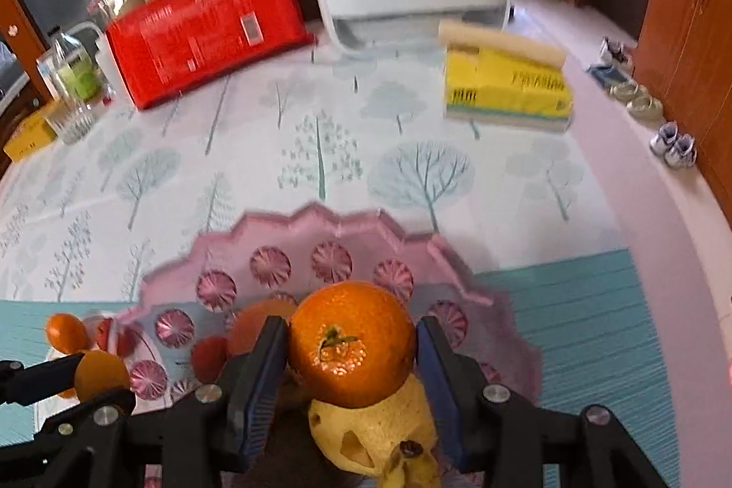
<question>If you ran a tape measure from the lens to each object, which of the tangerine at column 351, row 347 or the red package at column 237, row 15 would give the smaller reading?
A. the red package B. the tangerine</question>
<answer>B.</answer>
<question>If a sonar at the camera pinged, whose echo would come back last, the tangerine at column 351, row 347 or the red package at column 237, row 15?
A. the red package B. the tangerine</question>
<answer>A.</answer>
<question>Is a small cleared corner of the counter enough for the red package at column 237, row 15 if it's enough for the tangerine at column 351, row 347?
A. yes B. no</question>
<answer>B.</answer>
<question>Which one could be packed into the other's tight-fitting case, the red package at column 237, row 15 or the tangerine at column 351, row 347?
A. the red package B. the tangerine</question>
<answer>B.</answer>
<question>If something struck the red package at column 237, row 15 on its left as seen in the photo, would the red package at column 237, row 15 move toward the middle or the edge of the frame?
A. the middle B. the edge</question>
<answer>A.</answer>
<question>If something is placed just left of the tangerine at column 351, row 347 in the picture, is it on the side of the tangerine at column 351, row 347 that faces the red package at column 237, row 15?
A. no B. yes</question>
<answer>B.</answer>
